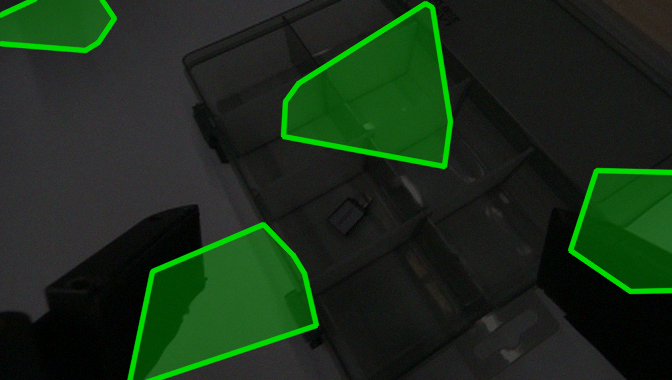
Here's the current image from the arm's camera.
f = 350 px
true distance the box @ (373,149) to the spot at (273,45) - 9.9cm.
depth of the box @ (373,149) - 17.3cm.
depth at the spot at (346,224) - 19.0cm.
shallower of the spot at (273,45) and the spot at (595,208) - The spot at (595,208).
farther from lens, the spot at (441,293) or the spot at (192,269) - The spot at (441,293).
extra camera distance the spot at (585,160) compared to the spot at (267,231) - 4.4cm.
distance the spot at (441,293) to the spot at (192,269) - 13.5cm.
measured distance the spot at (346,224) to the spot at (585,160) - 14.6cm.
